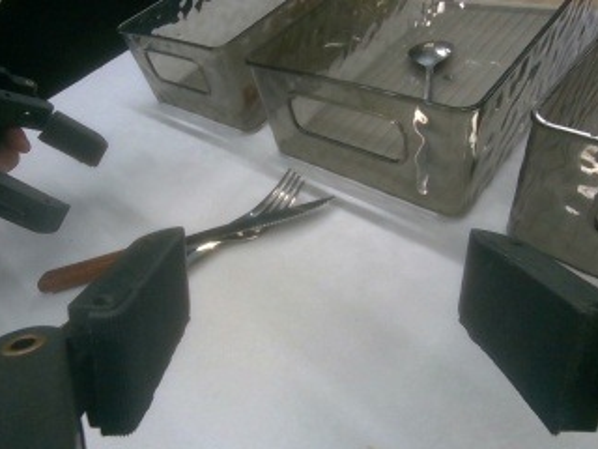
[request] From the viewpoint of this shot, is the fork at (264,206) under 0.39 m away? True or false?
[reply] True
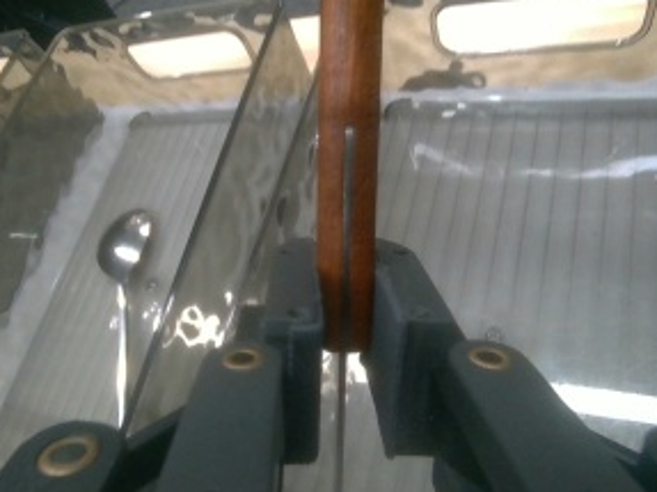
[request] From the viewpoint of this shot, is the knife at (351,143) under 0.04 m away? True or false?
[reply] False
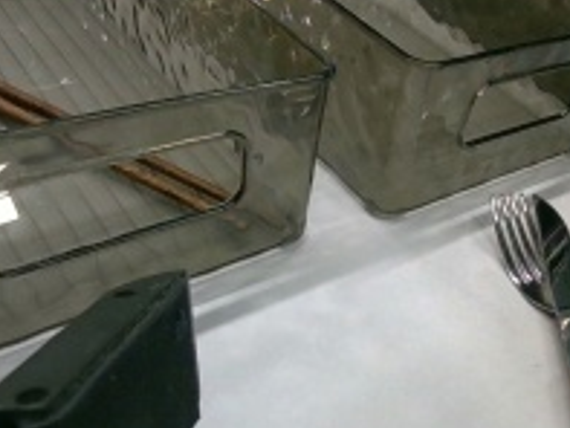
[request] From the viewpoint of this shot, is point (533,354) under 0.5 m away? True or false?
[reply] True
